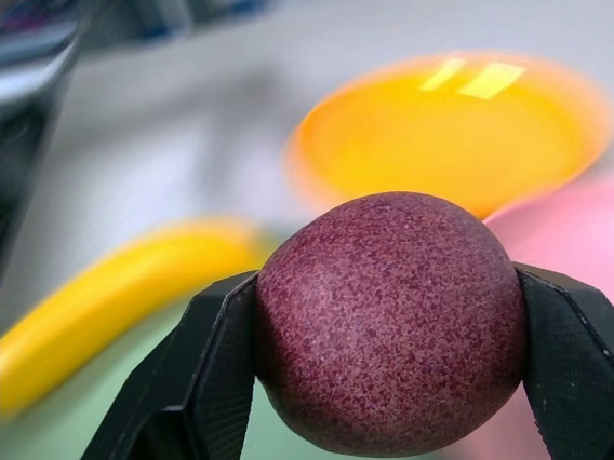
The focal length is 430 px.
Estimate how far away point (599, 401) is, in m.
0.064
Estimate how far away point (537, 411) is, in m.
0.081
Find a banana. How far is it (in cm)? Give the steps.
Location: (174, 261)
Edges: (94, 265), (131, 326)
Size in pixels = sqrt((131 - 94)^2 + (326 - 265)^2) = 71 px
Real size: about 3.7 cm
Distance = focal length * real size / size in pixels = 430 * 3.7 / 71 = 22.4 cm
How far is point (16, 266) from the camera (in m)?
0.298
